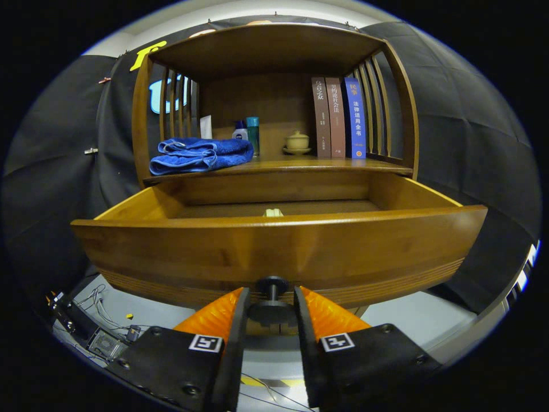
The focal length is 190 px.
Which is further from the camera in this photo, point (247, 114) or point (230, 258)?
point (247, 114)

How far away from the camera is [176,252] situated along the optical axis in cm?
15.4

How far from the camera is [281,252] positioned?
5.96 inches

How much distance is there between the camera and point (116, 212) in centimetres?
21.3

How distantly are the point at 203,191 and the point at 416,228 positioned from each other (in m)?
0.39

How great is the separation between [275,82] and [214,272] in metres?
0.67

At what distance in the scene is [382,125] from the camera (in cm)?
38.1

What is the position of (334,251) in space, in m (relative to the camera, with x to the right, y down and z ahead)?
(0.052, 0.045, 0.152)

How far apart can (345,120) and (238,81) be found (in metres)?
0.41

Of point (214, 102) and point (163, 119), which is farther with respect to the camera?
point (214, 102)

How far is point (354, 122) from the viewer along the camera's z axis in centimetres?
39.7

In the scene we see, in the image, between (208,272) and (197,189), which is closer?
(208,272)

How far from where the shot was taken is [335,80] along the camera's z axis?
1.210 ft

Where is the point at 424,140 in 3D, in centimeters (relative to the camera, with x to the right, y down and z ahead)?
(73.5, -38.1, 64.1)

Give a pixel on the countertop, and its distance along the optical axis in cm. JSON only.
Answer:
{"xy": [303, 166], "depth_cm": 30.2}

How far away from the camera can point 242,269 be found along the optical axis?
0.16 meters

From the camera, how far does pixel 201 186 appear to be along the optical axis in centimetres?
39.2

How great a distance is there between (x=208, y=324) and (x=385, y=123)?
49.6 centimetres
